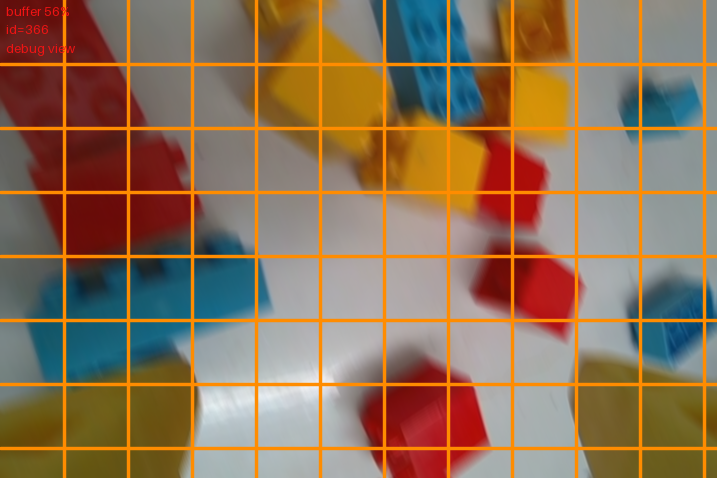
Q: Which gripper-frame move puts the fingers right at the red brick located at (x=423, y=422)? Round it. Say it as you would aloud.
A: right: two centimetres; down: eight centimetres; forward: six centimetres
